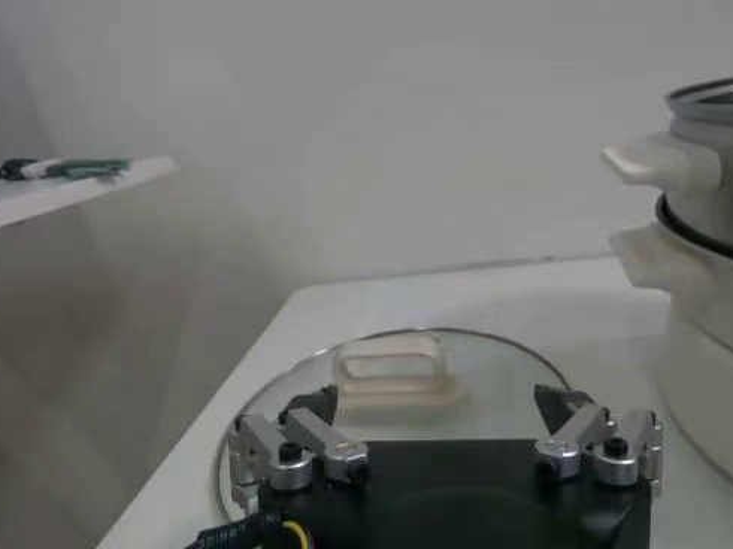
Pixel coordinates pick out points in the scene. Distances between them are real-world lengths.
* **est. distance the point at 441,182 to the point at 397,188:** 57 millimeters
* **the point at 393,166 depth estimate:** 638 millimeters
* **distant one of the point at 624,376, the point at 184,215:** The point at 184,215
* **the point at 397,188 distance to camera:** 647 millimeters
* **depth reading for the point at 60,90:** 684 millimeters
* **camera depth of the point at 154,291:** 774 millimeters
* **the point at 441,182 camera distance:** 634 millimeters
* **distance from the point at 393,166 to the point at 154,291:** 415 millimeters
